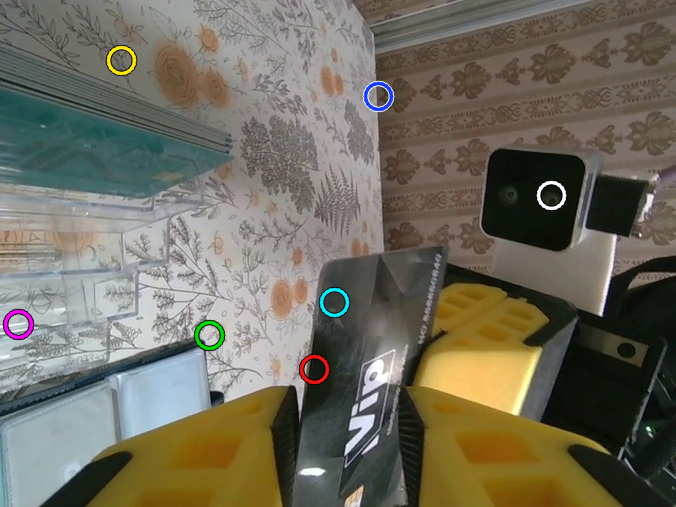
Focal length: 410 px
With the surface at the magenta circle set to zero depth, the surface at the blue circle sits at 624 mm.
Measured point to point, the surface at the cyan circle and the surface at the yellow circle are 256 mm apart.
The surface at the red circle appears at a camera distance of 87 mm.
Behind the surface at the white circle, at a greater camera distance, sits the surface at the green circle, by 148 mm.
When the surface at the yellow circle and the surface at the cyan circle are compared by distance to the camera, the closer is the surface at the cyan circle.
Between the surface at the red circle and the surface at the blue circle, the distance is 812 mm.
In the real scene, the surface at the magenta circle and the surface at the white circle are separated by 252 mm, point to point.
